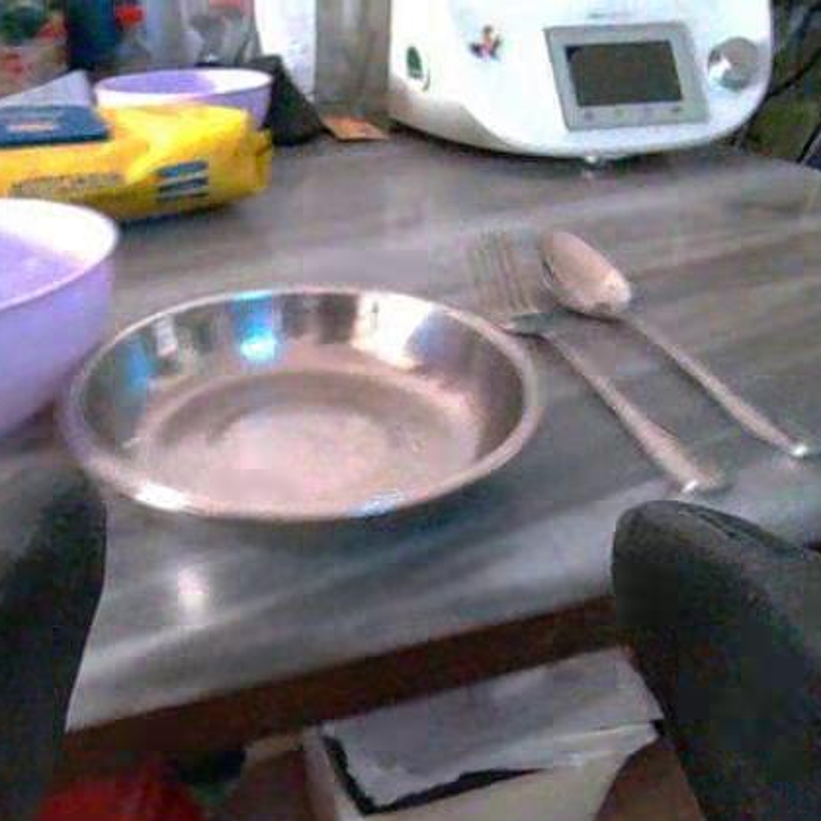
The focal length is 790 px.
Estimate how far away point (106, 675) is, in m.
0.207
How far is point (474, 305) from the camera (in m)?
0.364
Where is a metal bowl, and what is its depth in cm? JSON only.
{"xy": [284, 405], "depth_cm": 29.3}
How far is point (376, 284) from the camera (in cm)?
38.8
